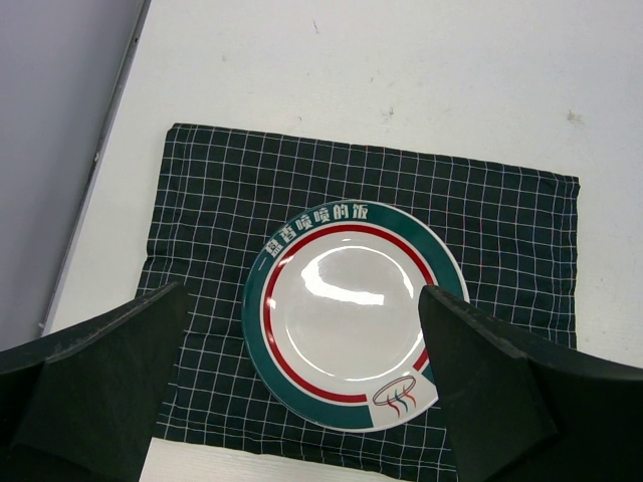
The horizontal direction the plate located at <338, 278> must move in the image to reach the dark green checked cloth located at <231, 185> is left.
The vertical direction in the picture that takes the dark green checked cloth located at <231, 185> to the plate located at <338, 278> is down.
